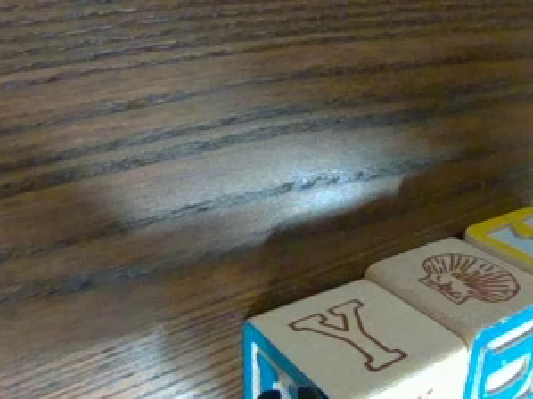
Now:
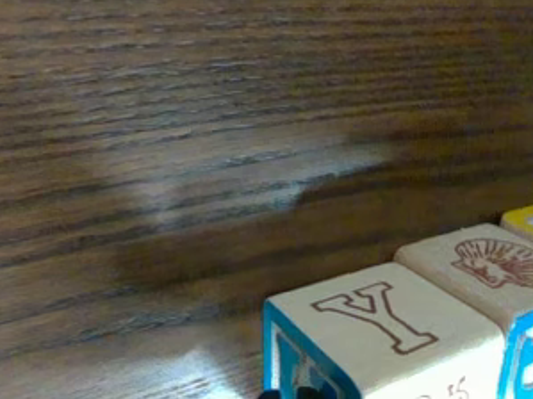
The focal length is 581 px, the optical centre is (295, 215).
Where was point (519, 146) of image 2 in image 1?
[449, 82]
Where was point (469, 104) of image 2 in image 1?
[388, 36]
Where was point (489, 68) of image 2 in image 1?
out of view
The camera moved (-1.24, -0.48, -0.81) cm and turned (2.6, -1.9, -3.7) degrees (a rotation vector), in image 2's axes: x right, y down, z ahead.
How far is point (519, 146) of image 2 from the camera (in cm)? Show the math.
Same point in image 1: (449, 82)
Lens distortion: small
With the camera's turn undone = (449, 82) rotated by (-2.6, 1.9, 3.7) degrees = (476, 119)
Disparity in x = 476 − 519 = -43 px
Pixels from centre = 476 − 295 = 181 px
Depth = (focal length × move right − pixels from centre × move ahead) / disparity = (581 × (-1.24) − 181 × (-0.81)) / (-43) = (-720.44 − (-146.61)) / (-43) = -573.83 / (-43) = 13.3 cm
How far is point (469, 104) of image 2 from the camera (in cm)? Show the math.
Same point in image 1: (388, 36)
Lens distortion: small
With the camera's turn undone = (388, 36) rotated by (-2.6, 1.9, 3.7) degrees = (417, 70)
Disparity in x = 417 − 469 = -52 px
Pixels from centre = 417 − 295 = 122 px
Depth = (focal length × move right − pixels from centre × move ahead) / disparity = (581 × (-1.24) − 122 × (-0.81)) / (-52) = (-720.44 − (-98.82)) / (-52) = -621.62 / (-52) = 12.0 cm
